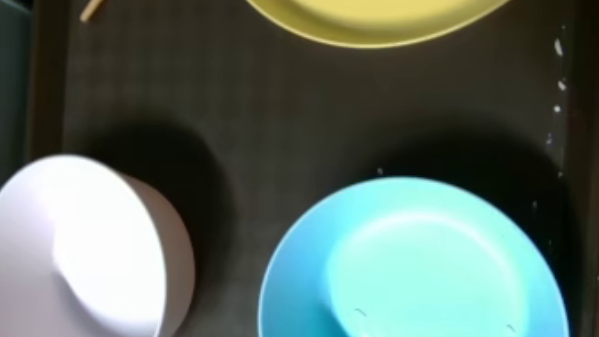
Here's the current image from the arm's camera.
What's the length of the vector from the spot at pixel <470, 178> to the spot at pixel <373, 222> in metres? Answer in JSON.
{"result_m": 0.048}
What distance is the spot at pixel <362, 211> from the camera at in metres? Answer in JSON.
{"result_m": 0.252}
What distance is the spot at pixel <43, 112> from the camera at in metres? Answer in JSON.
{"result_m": 0.339}
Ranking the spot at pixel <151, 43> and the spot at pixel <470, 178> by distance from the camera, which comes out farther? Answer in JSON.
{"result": "spot at pixel <151, 43>"}
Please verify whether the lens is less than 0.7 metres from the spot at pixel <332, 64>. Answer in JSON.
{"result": true}
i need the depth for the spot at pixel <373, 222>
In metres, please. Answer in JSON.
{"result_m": 0.262}
